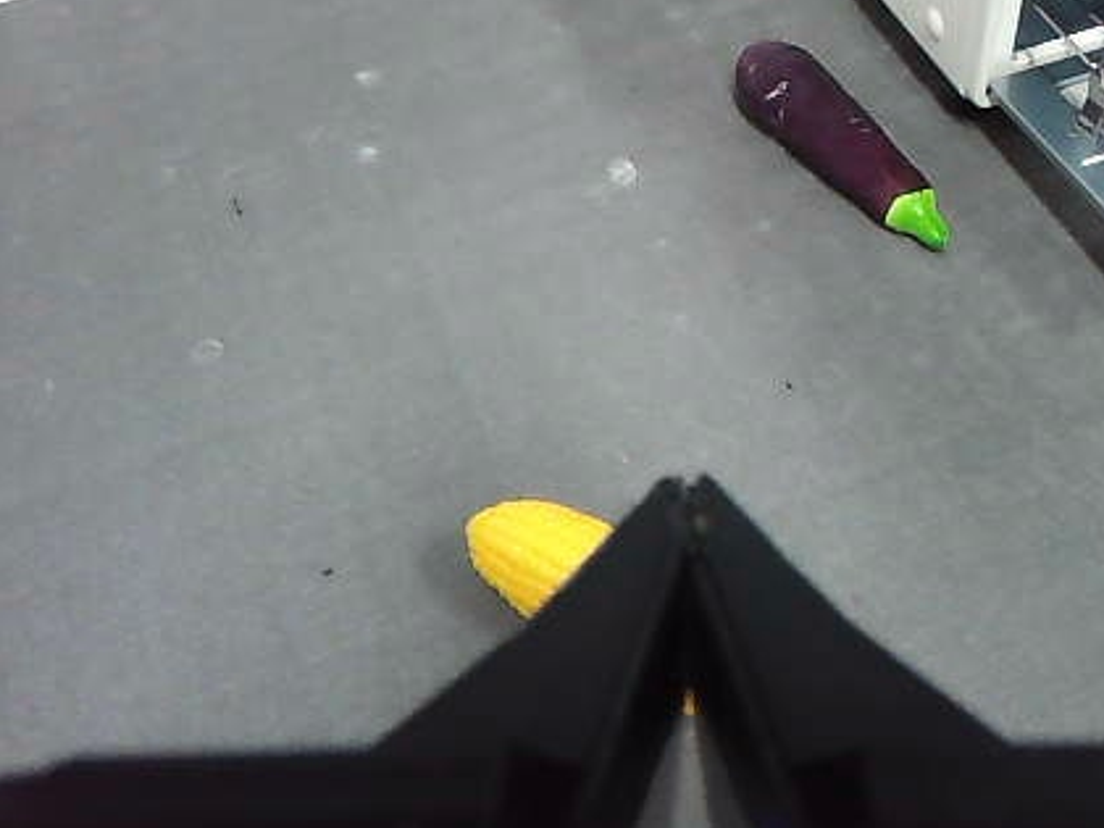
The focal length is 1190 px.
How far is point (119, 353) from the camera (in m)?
0.593
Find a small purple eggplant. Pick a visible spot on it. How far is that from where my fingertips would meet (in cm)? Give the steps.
Where the fingertips would meet: pixel (693, 562), depth ≈ 12.3 cm
Small purple eggplant: pixel (789, 95), depth ≈ 63.9 cm
Forward = object depth - fingertip depth = 63.9 - 12.3 = 51.6 cm
Right of the fingertips ≈ 5.6 cm
Down from the fingertips ≈ -12.6 cm
Total distance = √(forward² + right² + down²) = √(51.6² + 5.6² + (-12.6)²) = 53.4 cm
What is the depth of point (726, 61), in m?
0.717
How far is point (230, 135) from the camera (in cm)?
70.0
